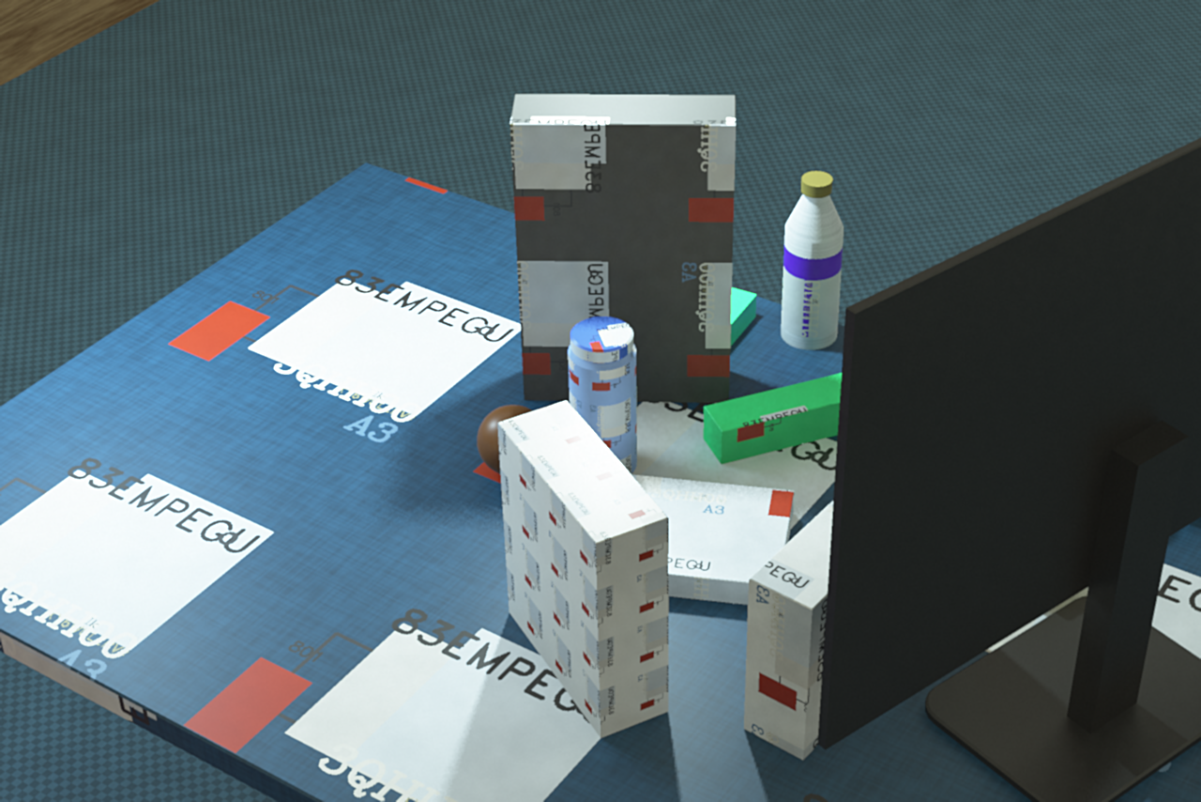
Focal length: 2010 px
### Please report the distance between the lens and the bottle at (812, 267).
1.98 metres.

### Please report the distance between the lens and the jar at (606, 383).
1.80 metres.

### Please report the distance between the lens and the box at (626, 235).
1.86 metres.

### Please report the distance between the lens and the surface at (1057, 713).
1.61 metres.

